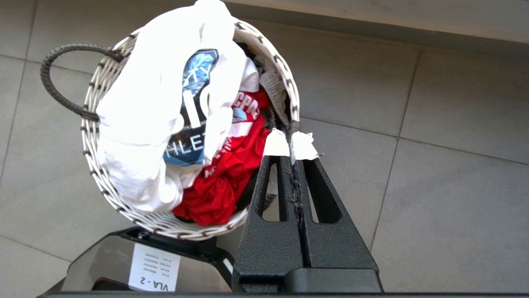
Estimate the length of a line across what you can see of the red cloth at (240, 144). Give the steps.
Physical size ~ 22.6 cm
Edges: (196, 223), (267, 97)
Apparent size = sqrt((267 - 196)**2 + (223 - 97)**2) = 145 px
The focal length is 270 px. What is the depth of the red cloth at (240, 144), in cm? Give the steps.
Distance from the camera = focal length * physical size / apparent size = 270 * 22.6 / 145 = 42.1 cm
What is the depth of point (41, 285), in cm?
91.5
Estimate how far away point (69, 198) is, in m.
0.878
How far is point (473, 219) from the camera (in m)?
0.628
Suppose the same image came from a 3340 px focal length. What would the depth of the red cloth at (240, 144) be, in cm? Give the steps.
Distance from the camera = focal length * physical size / apparent size = 3340 * 22.6 / 145 = 520.6 cm
